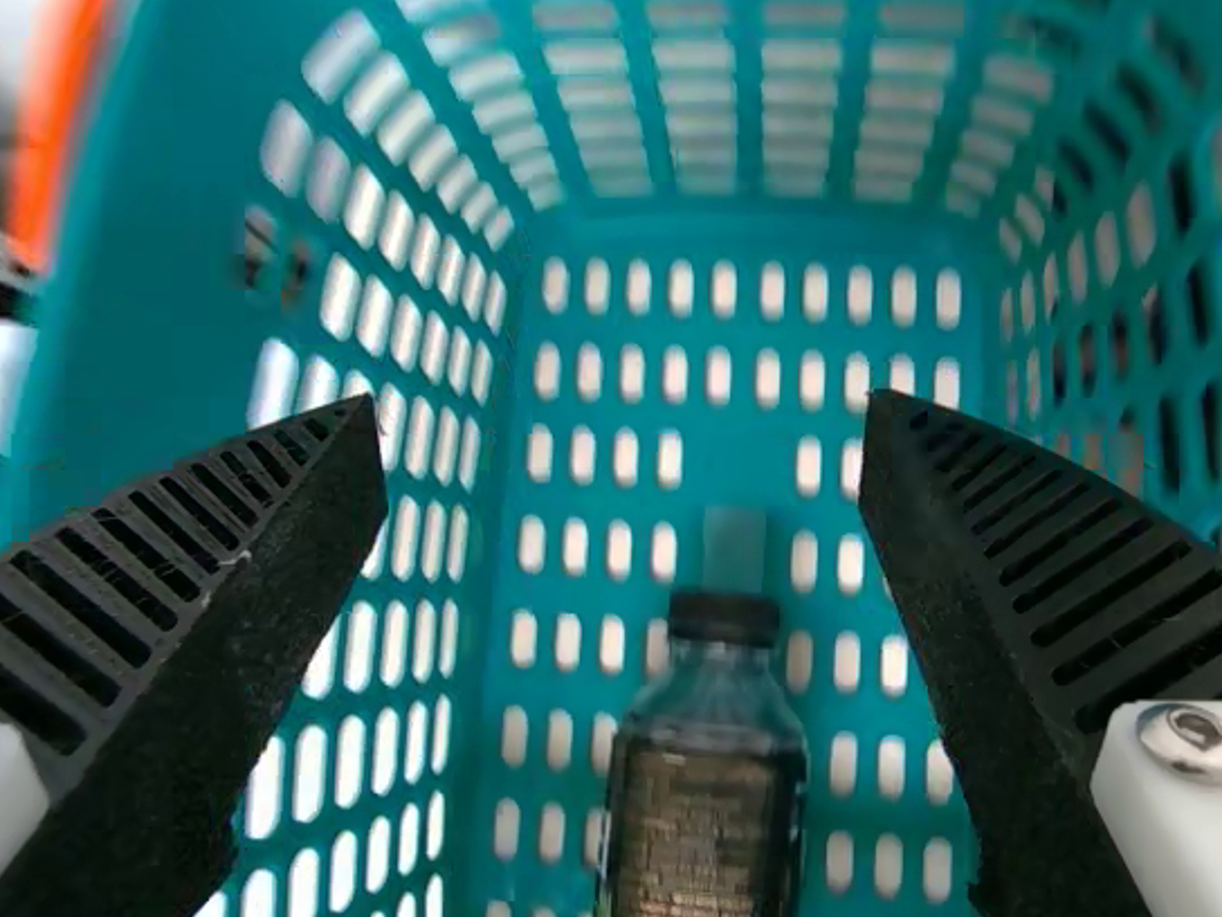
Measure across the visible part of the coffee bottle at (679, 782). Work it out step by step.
Physical size ≈ 6.1 cm
Endpoints: (611, 777), (803, 792)
Size in the image = √((803 − 611)² + (792 − 777)²) = 193 px
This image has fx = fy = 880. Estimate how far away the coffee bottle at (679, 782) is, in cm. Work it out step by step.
Depth = focal length × physical size ÷ size in the image = 880 × 6.1 ÷ 193 = 27.8 cm
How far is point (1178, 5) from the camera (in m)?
0.212
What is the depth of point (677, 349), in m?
0.365
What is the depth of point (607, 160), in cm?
33.5
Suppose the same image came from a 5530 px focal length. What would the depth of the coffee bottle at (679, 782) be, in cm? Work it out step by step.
Depth = focal length × physical size ÷ size in the image = 5530 × 6.1 ÷ 193 = 174.8 cm
